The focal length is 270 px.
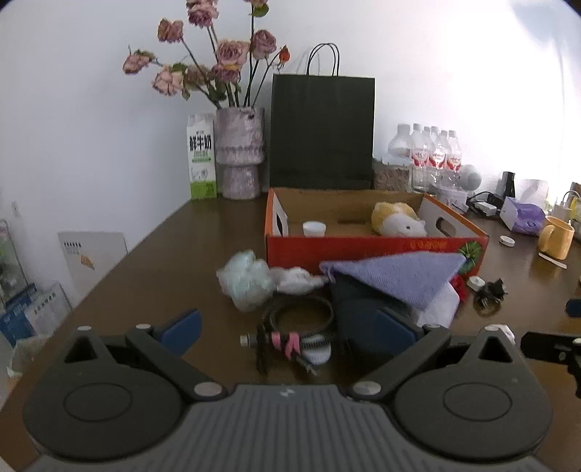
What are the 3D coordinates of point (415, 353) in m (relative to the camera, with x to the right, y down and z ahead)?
(0.040, 0.034, 0.073)

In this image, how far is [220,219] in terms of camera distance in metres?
0.573

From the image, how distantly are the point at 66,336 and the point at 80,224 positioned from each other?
2.968 feet

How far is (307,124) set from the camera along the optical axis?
24.14 inches

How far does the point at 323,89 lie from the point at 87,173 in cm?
87.8

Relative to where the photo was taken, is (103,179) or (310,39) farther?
(103,179)

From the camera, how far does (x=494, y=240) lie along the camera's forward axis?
486 millimetres

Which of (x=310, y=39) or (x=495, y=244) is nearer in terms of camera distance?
(x=495, y=244)

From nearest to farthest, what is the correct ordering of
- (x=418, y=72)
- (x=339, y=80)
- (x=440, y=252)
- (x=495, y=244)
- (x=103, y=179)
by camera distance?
(x=440, y=252) < (x=495, y=244) < (x=339, y=80) < (x=418, y=72) < (x=103, y=179)

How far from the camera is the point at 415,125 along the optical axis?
65.1cm

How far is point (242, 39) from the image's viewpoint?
606mm

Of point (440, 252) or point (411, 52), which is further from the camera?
point (411, 52)

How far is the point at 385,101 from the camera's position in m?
0.667

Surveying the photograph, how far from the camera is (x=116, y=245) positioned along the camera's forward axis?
91.2cm

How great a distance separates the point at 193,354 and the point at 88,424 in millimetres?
222

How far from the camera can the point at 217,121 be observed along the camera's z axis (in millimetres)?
623

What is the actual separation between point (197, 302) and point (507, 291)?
45.6 cm

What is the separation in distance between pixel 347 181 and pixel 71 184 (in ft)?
3.396

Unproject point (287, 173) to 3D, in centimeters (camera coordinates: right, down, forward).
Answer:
(-0.3, -17.5, 66.4)

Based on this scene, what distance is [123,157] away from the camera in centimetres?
76.7

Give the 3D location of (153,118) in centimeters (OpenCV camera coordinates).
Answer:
(-42.4, -39.5, 71.4)

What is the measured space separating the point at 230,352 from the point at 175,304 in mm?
107

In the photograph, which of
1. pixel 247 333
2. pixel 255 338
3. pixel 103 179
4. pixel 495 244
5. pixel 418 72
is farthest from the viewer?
pixel 103 179
